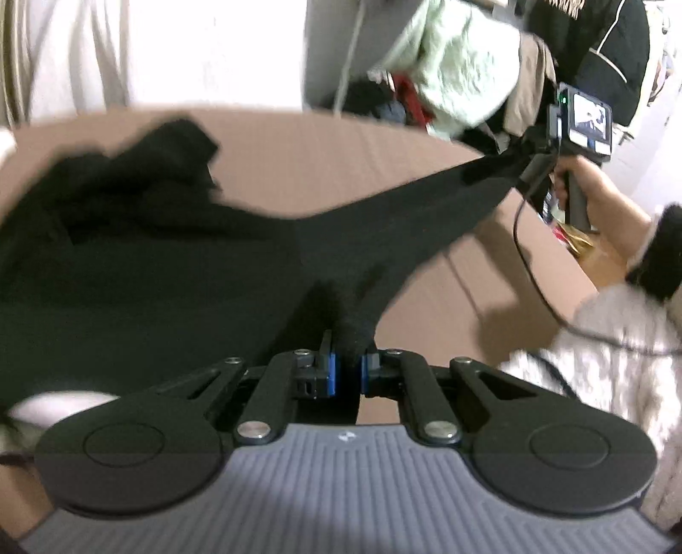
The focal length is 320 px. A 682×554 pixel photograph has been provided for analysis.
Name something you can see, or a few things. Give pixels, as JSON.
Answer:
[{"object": "black garment", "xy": [149, 273]}]

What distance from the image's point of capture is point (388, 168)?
503mm

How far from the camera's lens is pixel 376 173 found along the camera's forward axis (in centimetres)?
47.8

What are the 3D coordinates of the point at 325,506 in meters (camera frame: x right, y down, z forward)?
(-0.003, 0.040, 0.042)

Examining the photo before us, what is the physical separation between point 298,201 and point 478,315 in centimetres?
24.6

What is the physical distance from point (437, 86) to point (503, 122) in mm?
285

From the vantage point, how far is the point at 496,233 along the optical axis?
17.68 inches

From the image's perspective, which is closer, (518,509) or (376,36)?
(518,509)

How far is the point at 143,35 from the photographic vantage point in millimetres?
456

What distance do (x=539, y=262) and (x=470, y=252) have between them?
148mm

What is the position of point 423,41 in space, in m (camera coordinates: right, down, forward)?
(0.251, -0.716, 0.793)

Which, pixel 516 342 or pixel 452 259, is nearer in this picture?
pixel 516 342

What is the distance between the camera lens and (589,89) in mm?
725

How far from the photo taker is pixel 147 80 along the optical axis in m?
0.522

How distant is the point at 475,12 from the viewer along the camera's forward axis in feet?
2.296

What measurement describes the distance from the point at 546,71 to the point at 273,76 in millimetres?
935

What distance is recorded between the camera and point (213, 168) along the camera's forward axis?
0.383 m

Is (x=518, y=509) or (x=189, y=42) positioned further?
(x=189, y=42)
